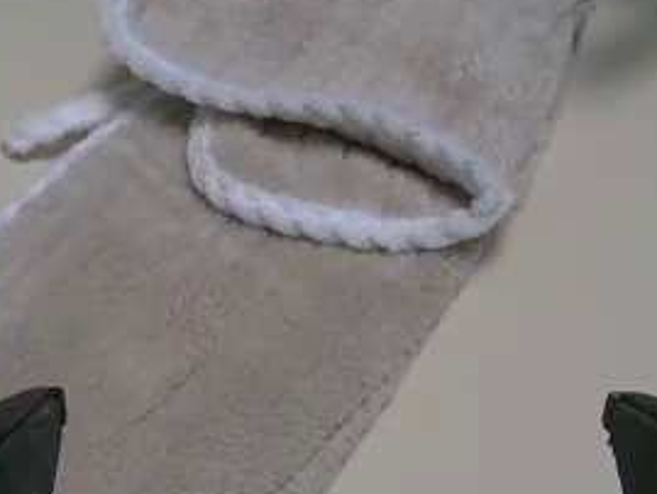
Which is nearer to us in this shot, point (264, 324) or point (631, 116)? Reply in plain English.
Going with point (264, 324).
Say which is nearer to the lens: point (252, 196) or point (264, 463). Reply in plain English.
Point (264, 463) is closest.
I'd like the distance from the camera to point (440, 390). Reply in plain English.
Looks like 0.239 meters.
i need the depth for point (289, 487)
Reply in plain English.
I'd estimate 0.214 meters.
